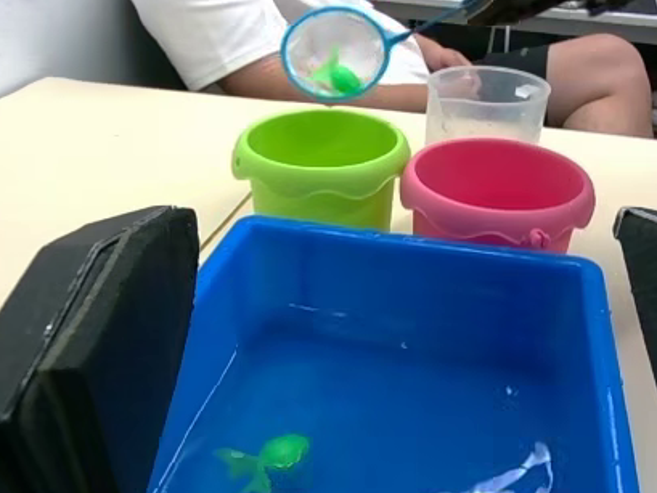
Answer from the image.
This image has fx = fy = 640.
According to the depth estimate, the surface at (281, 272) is 34.0 centimetres from the camera.
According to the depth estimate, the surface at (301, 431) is 29.5 centimetres from the camera.
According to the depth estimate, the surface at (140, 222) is 8.1 centimetres from the camera.
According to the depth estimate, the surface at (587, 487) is 21.8 centimetres from the camera.
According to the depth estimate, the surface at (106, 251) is 7.3 centimetres from the camera.
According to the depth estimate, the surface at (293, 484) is 26.8 centimetres from the camera.
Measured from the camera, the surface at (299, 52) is 46.5 centimetres away.
